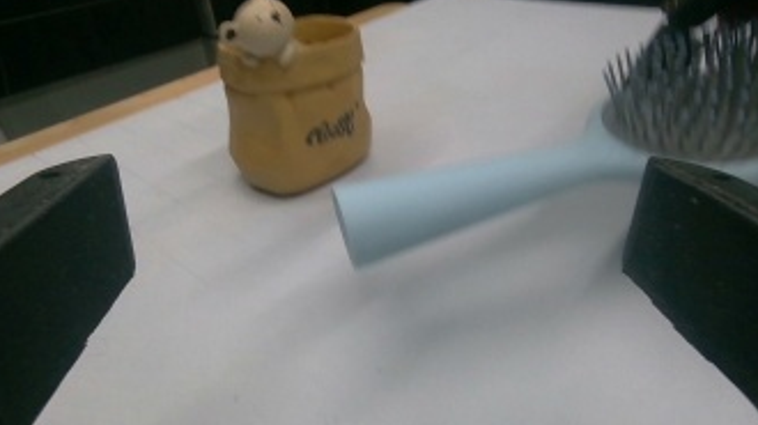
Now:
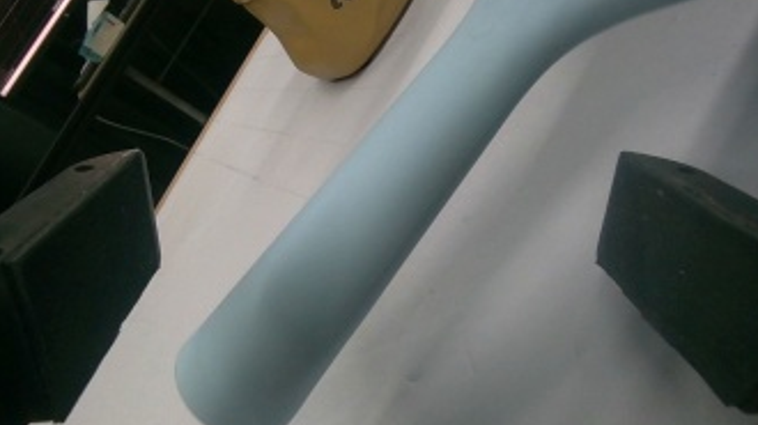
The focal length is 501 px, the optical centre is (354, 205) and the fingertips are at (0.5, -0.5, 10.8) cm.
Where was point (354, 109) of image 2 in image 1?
[276, 224]
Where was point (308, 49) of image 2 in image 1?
[263, 155]
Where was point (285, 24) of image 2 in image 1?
[262, 129]
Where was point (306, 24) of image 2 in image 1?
[280, 140]
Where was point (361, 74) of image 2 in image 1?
[288, 201]
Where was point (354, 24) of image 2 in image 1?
[311, 162]
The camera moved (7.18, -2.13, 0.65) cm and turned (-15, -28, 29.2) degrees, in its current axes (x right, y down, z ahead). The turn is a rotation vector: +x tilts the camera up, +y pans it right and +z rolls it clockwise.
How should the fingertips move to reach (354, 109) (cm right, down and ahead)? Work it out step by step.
Match in image 1: (276, 224)
Lens distortion: small
With the camera's turn undone = (276, 224) rotated by (15, 28, -29.2) degrees = (504, 65)
Parallax in x = 504 - 354 = 150 px
Pixels from centre = 504 - 354 = 150 px
Depth = (focal length * move right - pixels from centre * move ahead) / parallax = (501 * 7.18 - 150 * 0.65) / 150 = (3597.18 - 97.5) / 150 = 3499.68 / 150 = 23.3 cm
Right of the camera = (x - centre x) * depth / focal length = (354 - 354) * 23.3 / 501 = 0.0 cm
Down from the camera = (y - centre y) * depth / focal length = (109 - 205) * 23.3 / 501 = -4.5 cm
From the fingertips = (right, down, depth) - fingertips = (0.0, -4.5, 23.3) - (0.5, -0.5, 10.8) = (-0.5, -4.0, 12.5) cm
Would closing now pinch that exact spot? no
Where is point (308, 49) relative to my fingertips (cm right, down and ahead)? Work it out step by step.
Match in image 1: (263, 155)
Lens distortion: small
With the camera's turn undone = (263, 155) rotated by (15, 28, -29.2) degrees = (456, 8)
Parallax in x = 456 - 308 = 148 px
Pixels from centre = 456 - 354 = 102 px
Depth = (focal length * move right - pixels from centre * move ahead) / parallax = (501 * 7.18 - 102 * 0.65) / 148 = (3597.18 - 66.3) / 148 = 3530.88 / 148 = 23.9 cm
Right of the camera = (x - centre x) * depth / focal length = (308 - 354) * 23.9 / 501 = -2.2 cm
Down from the camera = (y - centre y) * depth / focal length = (49 - 205) * 23.9 / 501 = -7.4 cm
From the fingertips = (right, down, depth) - fingertips = (-2.2, -7.4, 23.9) - (0.5, -0.5, 10.8) = (-2.7, -6.9, 13.1) cm
Would closing now pinch that exact spot? no
